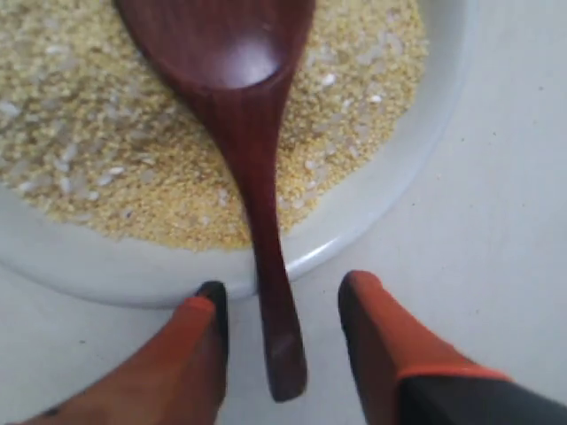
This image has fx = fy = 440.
Prompt: Would the small white bowl near column 372, row 213 mostly fit inside a crop of the image's left half?
Response: no

Prompt: Drawing a vertical divider line midway between the yellow grain near column 89, row 159 and the dark reddish-brown wooden spoon near column 252, row 150, which side of it is the yellow grain near column 89, row 159 on, left or right?
Response: left

Prompt: Picture this frame reflected across its vertical center line. On which side of the dark reddish-brown wooden spoon near column 252, row 150, left or right, does the yellow grain near column 89, row 159 land?
Response: right

